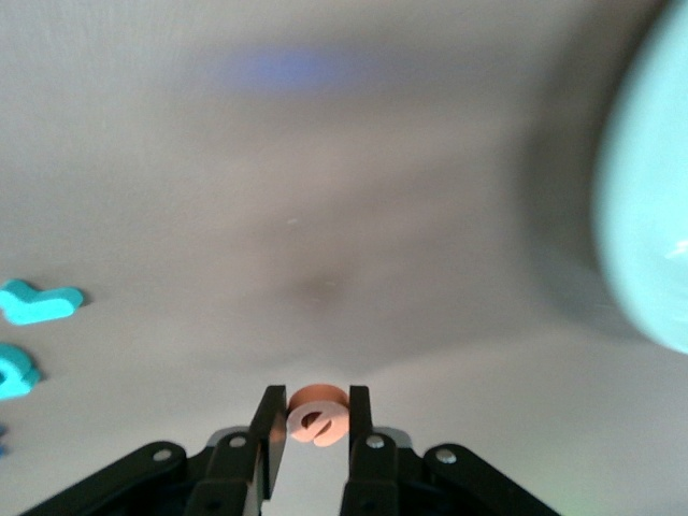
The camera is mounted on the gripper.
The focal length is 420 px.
depth of point (337, 80)
Use mm. 137 millimetres
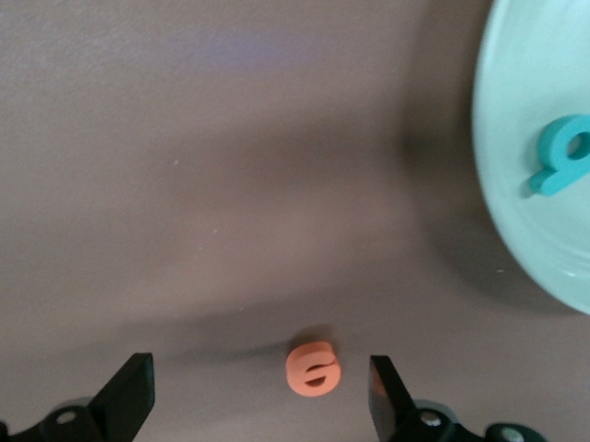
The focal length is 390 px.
depth of point (374, 50)
Use mm. 146 millimetres
